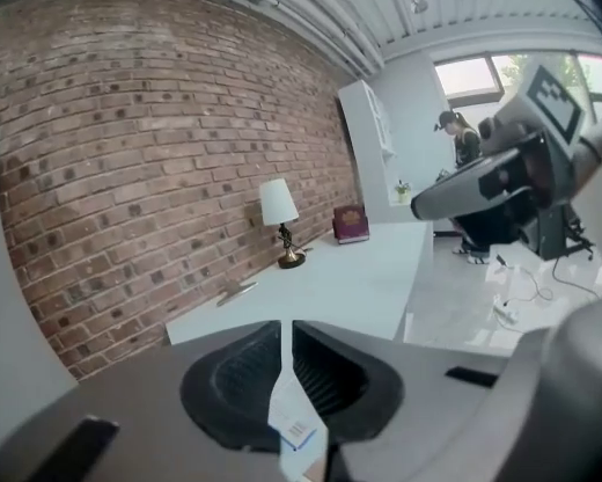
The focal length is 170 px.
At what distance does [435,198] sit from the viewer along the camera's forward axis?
0.131 metres

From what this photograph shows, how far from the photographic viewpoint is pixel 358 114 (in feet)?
4.269

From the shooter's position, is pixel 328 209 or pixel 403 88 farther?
pixel 403 88

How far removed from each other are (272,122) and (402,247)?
920 millimetres

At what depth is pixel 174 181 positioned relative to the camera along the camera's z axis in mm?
506

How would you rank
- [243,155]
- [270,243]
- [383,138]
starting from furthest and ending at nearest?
1. [383,138]
2. [270,243]
3. [243,155]

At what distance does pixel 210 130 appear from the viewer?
585 mm

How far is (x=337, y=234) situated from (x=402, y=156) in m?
2.041

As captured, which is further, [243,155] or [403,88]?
[403,88]

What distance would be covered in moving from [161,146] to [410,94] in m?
2.852

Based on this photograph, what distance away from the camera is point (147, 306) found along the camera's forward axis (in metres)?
0.449

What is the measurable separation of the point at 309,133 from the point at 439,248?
6.914 ft

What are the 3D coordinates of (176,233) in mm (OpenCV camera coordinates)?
(-439, -22, 527)

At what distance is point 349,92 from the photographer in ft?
4.098

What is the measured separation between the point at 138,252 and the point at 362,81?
194.0 centimetres

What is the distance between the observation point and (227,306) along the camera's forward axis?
568 millimetres

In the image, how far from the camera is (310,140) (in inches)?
43.37

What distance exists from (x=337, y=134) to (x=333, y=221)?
943 mm

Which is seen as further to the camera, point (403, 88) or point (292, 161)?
point (403, 88)

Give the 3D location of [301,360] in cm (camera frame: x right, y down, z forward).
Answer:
(0.2, 7.6, 9.9)

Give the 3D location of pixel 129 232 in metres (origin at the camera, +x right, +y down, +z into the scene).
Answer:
(-0.545, -0.020, 0.404)

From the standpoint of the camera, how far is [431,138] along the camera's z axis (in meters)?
1.808

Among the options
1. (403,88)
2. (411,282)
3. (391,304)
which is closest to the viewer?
(391,304)
